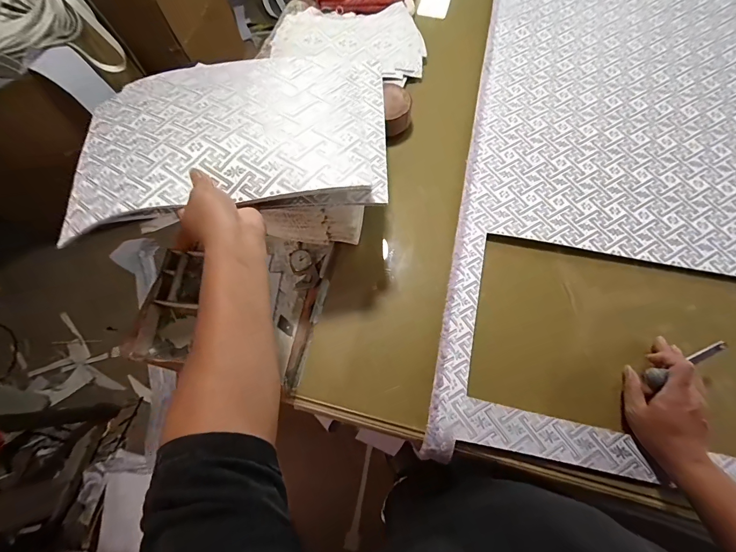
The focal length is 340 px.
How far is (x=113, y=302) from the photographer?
5.107ft

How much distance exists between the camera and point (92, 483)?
3.957ft

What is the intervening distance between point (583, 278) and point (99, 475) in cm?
162.6

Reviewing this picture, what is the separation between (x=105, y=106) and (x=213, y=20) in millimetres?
1524

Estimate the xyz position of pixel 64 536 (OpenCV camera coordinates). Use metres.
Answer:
(-1.041, 0.894, 1.152)

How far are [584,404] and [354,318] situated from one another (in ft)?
1.248

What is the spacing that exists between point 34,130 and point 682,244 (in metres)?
1.547

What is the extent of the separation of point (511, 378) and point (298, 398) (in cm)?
34.5

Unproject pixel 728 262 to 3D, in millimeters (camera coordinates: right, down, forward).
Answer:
(578, -22, 540)

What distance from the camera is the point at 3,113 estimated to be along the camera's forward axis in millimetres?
892

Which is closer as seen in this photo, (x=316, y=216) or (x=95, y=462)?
(x=316, y=216)

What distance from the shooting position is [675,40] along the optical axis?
70.7cm

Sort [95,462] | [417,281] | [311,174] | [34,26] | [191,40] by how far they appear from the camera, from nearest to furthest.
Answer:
[311,174], [417,281], [34,26], [95,462], [191,40]

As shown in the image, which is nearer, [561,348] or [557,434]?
[557,434]

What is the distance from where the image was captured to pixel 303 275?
570 millimetres

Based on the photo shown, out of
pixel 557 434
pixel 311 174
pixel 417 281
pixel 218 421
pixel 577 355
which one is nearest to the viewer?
pixel 218 421

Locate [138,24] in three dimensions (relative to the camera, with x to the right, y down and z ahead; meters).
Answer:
(-1.015, -1.112, 1.485)

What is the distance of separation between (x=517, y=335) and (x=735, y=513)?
0.963 feet

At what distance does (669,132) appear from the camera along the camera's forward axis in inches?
24.84

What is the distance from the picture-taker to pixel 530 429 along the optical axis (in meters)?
0.460

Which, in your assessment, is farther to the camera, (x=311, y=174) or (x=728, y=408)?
(x=728, y=408)

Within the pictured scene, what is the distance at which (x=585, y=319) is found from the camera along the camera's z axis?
520mm

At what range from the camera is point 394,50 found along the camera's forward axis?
692 mm
